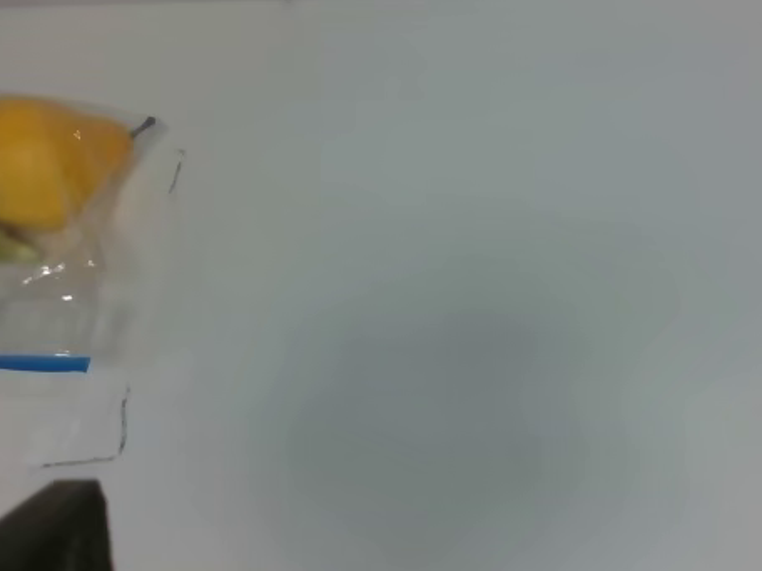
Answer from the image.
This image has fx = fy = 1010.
Operator: The bag at pixel (44, 289) sideways from the fingers: how far? [m] Return JSON. Positive means right.
Robot: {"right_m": -0.183}
